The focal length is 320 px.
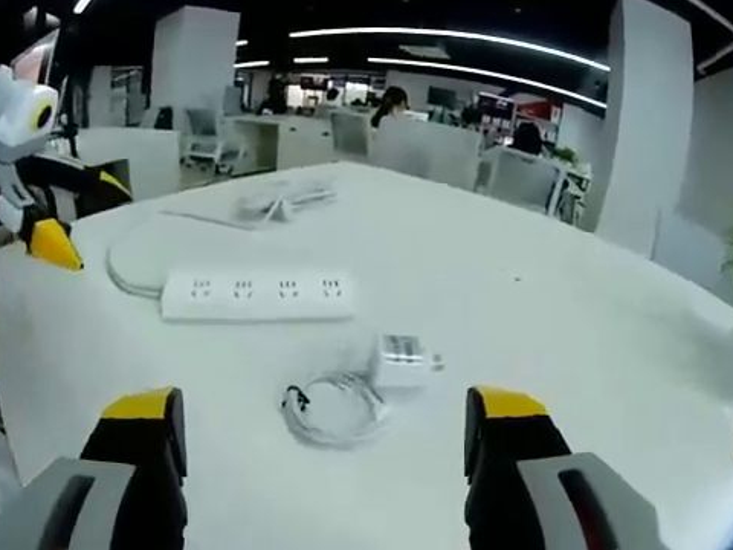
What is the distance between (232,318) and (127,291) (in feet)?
0.497

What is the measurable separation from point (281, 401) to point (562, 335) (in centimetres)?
35.1

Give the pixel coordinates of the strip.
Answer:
(260, 295)

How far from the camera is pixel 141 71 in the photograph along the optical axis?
3.561m

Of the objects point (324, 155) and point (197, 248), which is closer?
point (197, 248)

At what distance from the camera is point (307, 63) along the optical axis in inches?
180.21

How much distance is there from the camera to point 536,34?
3069 millimetres

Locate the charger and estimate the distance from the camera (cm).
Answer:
(402,358), 25.0 cm

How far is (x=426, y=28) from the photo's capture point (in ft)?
12.067

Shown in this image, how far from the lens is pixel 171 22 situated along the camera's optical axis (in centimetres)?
285.9

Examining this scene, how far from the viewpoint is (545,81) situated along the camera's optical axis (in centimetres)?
380.0

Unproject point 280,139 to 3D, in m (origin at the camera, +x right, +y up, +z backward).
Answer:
(-0.871, 1.402, -3.048)

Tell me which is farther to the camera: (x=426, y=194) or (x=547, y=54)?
(x=547, y=54)

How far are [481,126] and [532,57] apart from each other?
1.514 metres

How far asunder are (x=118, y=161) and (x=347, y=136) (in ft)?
5.447

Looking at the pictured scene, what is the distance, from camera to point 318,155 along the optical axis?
9.479 ft

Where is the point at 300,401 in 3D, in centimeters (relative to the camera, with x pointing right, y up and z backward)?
(-4.8, -9.6, -22.8)

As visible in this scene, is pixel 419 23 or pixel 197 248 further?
pixel 419 23

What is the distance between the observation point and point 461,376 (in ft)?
0.947
